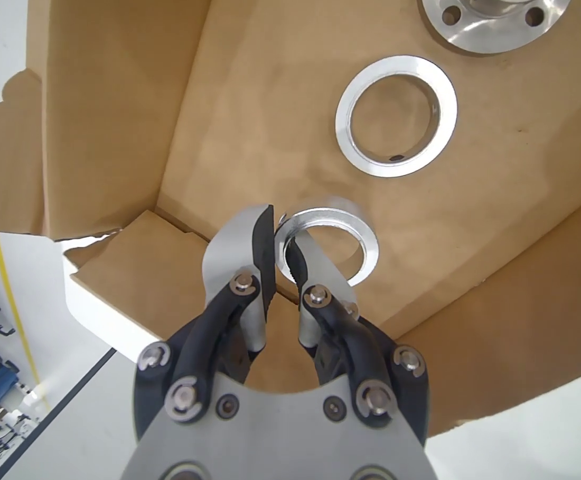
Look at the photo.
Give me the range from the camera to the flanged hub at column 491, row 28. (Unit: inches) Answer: about 3.4 inches
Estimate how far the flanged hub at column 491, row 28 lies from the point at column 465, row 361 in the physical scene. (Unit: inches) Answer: about 5.9 inches
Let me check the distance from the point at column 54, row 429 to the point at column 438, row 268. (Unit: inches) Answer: about 27.0 inches
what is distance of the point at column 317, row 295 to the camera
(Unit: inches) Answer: about 3.3 inches
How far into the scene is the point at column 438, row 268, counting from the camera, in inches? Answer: about 5.8 inches
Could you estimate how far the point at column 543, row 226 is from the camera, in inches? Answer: about 4.8 inches
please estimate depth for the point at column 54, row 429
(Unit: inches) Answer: about 16.7 inches
